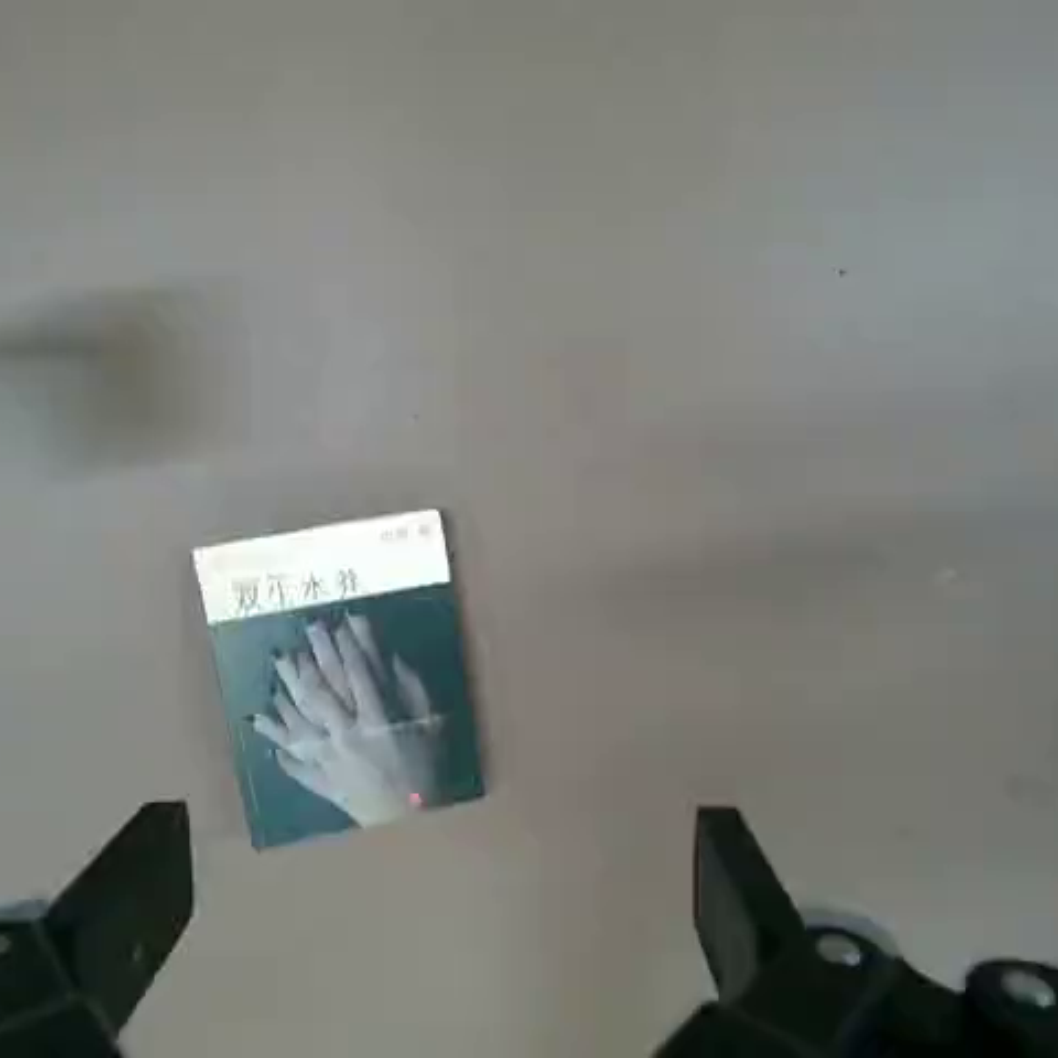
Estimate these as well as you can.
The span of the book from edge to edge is 16.2 cm.
